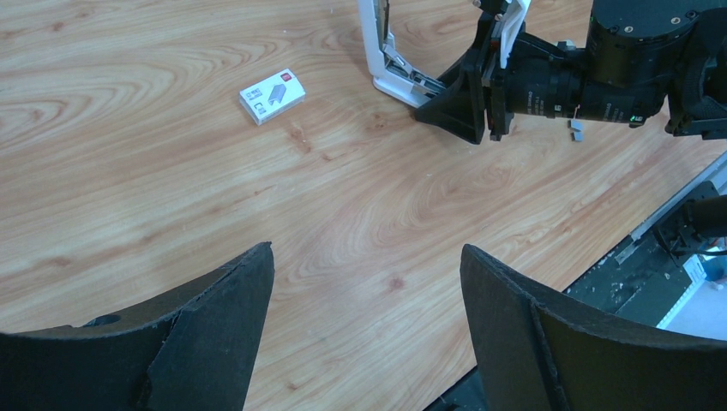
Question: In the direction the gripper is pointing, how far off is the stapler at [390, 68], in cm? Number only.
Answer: 27.8

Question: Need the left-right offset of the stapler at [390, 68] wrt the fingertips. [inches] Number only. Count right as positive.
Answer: 0.9

